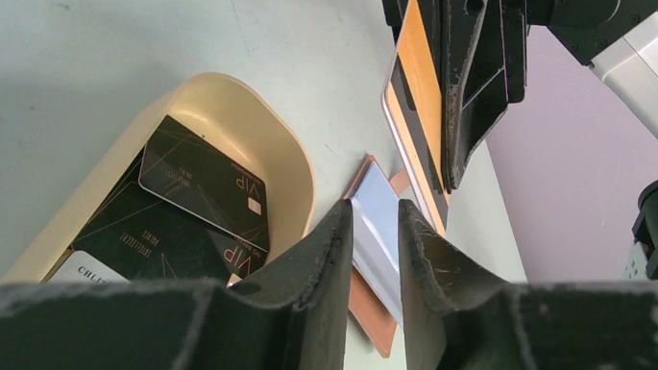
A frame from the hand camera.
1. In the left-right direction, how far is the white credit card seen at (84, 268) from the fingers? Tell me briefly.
Should be 0.107 m left.
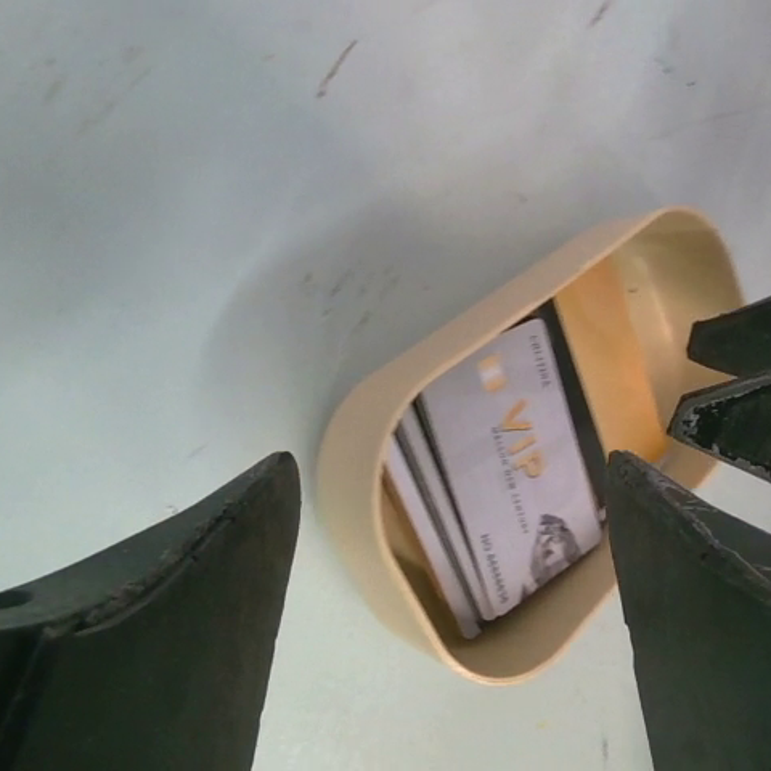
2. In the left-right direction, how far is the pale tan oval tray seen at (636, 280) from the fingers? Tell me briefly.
Should be 0.079 m right.
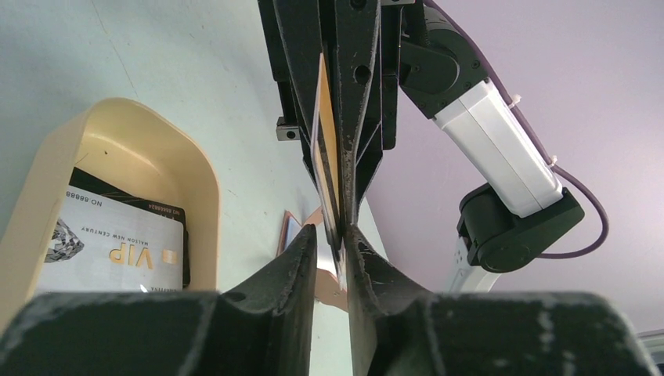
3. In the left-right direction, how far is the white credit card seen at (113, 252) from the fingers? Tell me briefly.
Should be 0.117 m left.
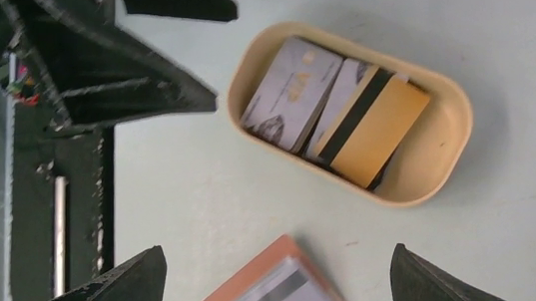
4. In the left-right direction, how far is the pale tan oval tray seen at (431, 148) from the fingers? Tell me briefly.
Should be 0.123 m right.
